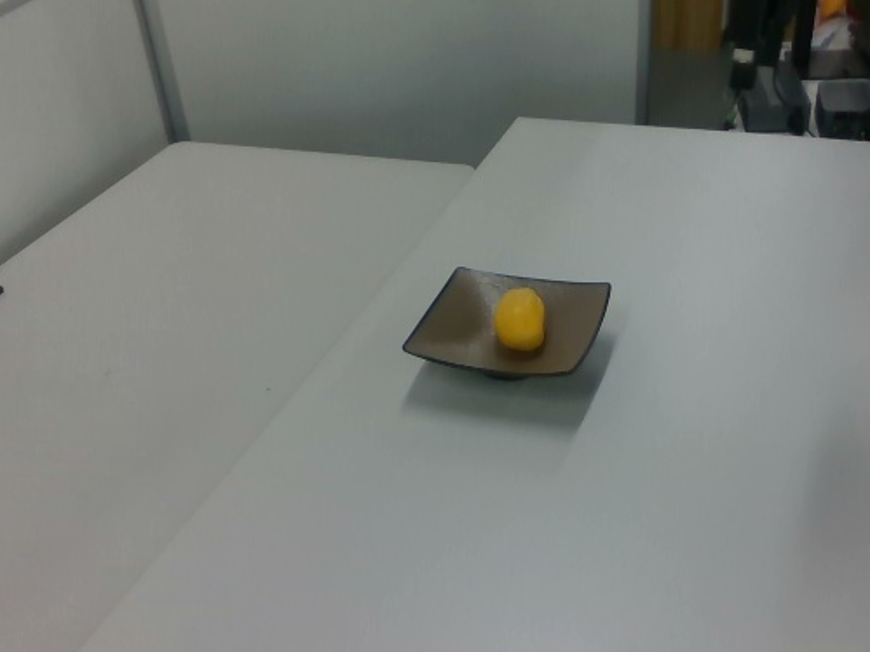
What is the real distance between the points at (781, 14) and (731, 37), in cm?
12.3
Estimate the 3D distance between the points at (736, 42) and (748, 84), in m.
0.047
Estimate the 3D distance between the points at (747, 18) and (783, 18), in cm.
8.5
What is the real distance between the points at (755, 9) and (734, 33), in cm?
2.7
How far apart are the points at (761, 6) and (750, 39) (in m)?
0.028
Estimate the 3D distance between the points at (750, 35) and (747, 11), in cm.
2.1
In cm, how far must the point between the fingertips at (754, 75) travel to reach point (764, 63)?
4.3
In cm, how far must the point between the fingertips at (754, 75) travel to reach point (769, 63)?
4.4
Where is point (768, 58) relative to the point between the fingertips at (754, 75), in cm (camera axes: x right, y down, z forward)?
2.2, -2.6, 2.8
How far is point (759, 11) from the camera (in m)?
0.917
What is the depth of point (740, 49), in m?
0.954
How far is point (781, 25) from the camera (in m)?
1.025
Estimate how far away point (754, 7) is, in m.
0.918
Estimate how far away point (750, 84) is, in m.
0.972
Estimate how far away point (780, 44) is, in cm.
103.1
